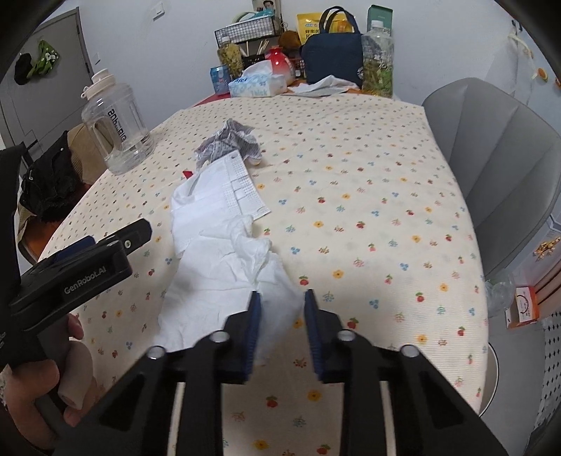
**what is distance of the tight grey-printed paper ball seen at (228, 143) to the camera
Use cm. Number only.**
21.4

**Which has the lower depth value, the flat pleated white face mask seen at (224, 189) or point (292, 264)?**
point (292, 264)

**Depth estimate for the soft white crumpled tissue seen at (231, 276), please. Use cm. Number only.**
16.0

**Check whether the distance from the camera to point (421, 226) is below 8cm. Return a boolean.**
false

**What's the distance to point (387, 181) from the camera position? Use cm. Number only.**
21.3

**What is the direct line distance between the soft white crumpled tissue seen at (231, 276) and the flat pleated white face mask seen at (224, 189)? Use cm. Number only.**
9.6

